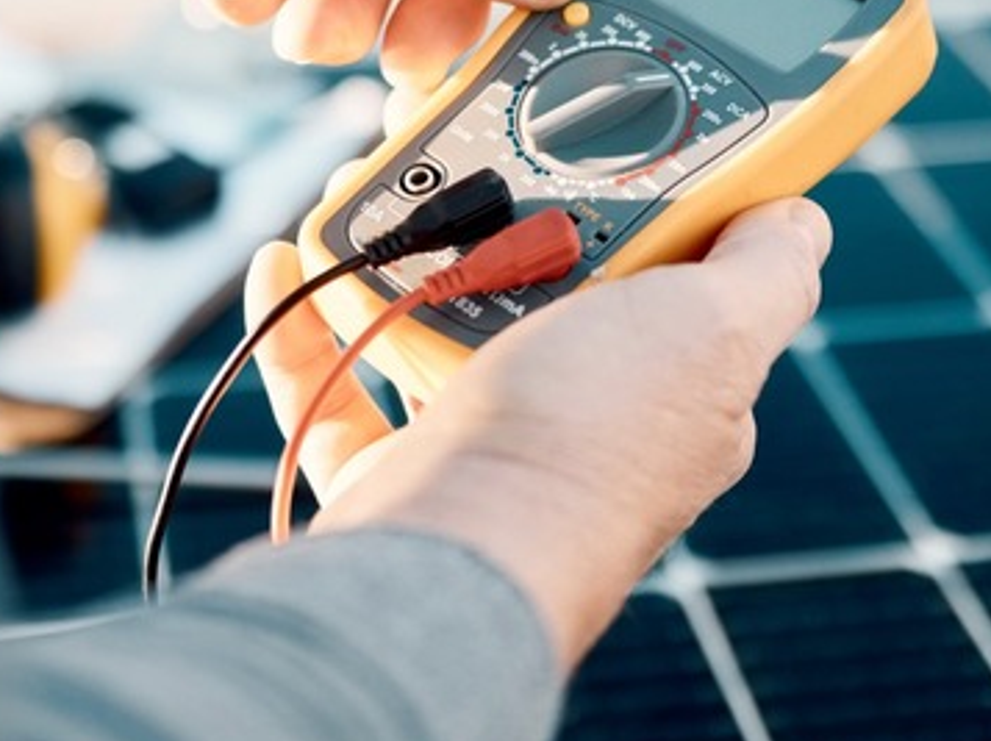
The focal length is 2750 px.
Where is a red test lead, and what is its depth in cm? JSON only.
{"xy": [459, 278], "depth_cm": 61.7}
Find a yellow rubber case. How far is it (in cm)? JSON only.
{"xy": [698, 195], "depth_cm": 63.3}
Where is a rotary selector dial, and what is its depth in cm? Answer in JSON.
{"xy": [603, 112], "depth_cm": 65.8}
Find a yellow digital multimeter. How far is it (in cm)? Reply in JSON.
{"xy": [645, 104], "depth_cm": 66.0}
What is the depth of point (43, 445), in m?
0.726
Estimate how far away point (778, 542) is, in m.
0.676
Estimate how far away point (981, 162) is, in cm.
82.0
